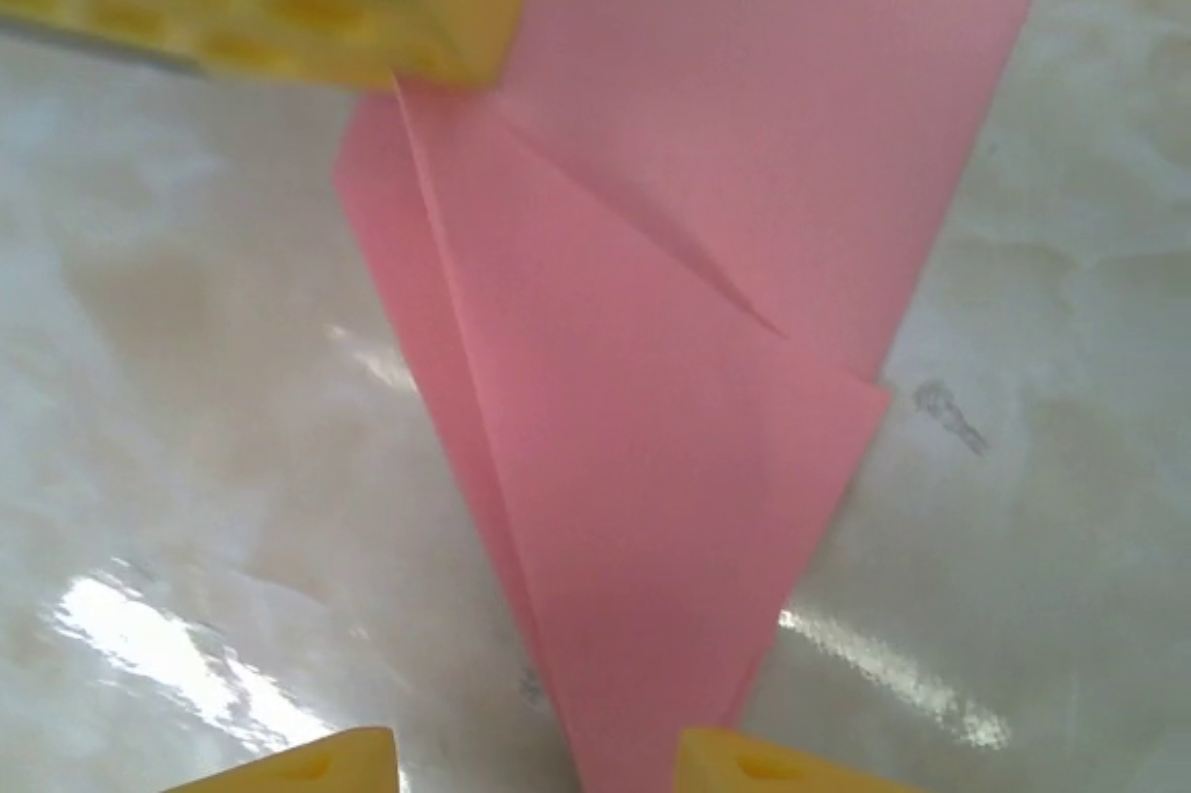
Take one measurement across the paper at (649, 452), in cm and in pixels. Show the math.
True size ≈ 6.3 cm
Edges: (478, 521), (846, 375)
Apparent size = √((846 − 478)² + (521 − 375)²) = 396 px
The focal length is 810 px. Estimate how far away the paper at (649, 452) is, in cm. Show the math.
Depth = focal length × true size / apparent size = 810 × 6.3 / 396 = 12.9 cm
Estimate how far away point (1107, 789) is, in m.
0.125
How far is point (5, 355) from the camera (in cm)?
13.8
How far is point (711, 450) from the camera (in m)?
0.127
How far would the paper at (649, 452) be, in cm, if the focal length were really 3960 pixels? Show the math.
Depth = focal length × true size / apparent size = 3960 × 6.3 / 396 = 63.0 cm
